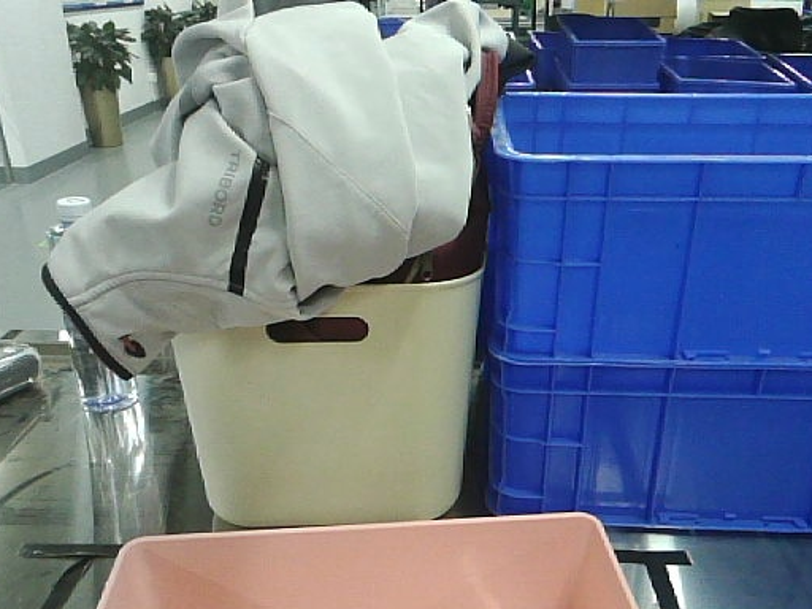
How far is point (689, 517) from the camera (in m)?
0.683
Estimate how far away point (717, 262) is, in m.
0.585
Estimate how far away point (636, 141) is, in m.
0.837
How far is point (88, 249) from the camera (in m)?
0.492
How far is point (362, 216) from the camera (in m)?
0.480
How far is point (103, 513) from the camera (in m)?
0.720
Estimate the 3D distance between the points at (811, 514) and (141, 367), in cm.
55.8
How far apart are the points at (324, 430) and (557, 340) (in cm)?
20.1
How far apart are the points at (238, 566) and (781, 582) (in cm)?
42.8
